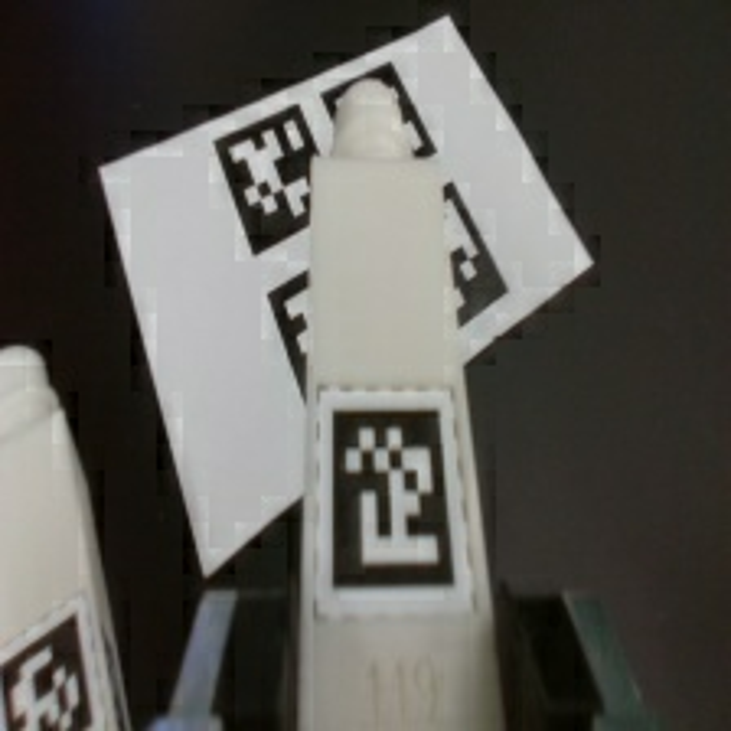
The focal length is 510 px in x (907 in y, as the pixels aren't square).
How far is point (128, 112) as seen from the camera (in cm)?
26.1

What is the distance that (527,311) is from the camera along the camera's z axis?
0.253m

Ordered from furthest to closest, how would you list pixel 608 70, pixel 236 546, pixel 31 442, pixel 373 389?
1. pixel 608 70
2. pixel 236 546
3. pixel 31 442
4. pixel 373 389

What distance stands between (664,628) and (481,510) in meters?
0.076

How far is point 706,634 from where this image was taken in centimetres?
20.8

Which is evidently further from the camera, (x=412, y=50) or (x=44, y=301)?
(x=412, y=50)

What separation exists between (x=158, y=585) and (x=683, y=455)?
226 mm

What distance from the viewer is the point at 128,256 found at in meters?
0.230

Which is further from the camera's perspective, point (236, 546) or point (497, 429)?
point (497, 429)

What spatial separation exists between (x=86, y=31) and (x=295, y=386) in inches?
6.78

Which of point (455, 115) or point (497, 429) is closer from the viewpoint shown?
point (497, 429)

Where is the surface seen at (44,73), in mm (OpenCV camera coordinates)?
(-167, -82, 263)

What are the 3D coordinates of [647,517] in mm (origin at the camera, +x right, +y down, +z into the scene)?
(119, 38, 222)

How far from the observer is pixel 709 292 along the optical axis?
0.909 feet

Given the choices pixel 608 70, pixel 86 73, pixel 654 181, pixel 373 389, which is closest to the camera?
pixel 373 389

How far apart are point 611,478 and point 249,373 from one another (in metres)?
0.159

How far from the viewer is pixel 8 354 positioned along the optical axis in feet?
0.590

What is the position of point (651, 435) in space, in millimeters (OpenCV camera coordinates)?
(129, 20, 238)

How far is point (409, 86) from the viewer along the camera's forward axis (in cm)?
30.0

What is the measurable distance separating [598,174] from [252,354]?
0.205 m

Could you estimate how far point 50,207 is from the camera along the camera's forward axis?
233 millimetres

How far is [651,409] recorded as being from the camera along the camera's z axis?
0.243 m

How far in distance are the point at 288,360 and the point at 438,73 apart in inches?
5.92
